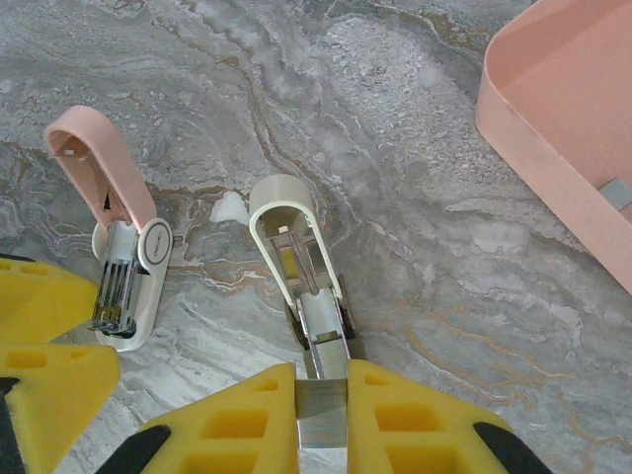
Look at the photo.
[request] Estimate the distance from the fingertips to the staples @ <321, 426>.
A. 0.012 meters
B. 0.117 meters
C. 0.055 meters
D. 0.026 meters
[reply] A
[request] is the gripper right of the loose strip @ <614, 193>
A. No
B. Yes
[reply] A
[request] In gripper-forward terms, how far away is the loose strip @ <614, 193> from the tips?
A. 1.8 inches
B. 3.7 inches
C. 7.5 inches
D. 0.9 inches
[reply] B
